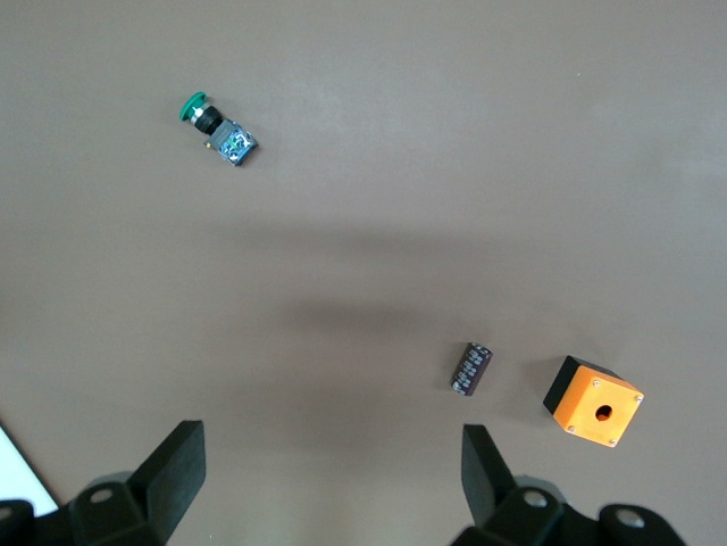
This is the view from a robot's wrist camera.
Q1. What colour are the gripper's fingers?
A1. The gripper's fingers are black.

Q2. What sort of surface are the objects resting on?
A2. A plain, smooth greyish surface

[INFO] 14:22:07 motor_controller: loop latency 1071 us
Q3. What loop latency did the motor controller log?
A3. The motor controller logged a loop latency of 1071 us.

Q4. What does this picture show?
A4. A few small electrical-looking parts and a two-tone box lie spread out on a plain surface, with dark gripper fingers at the bottom edge.

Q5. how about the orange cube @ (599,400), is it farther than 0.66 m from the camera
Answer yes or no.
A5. no

